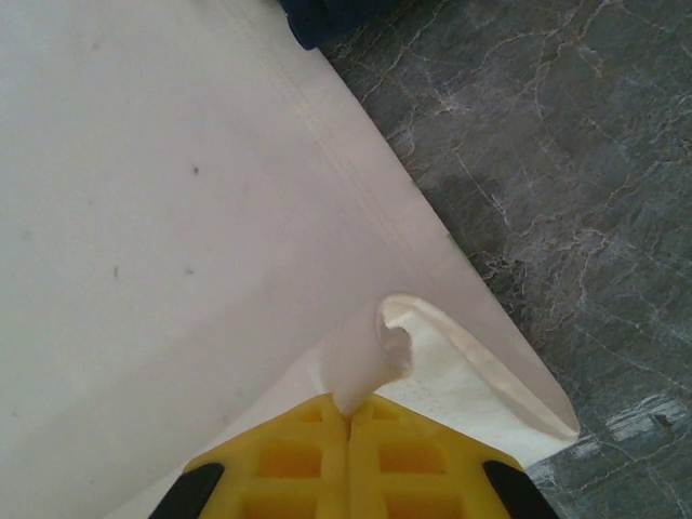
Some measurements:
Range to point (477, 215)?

0.149m.

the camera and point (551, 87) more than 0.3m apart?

No.

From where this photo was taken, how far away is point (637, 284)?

0.139m.

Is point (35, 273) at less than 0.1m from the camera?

No.

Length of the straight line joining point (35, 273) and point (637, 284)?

0.255m.

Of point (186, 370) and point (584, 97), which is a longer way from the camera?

Point (186, 370).

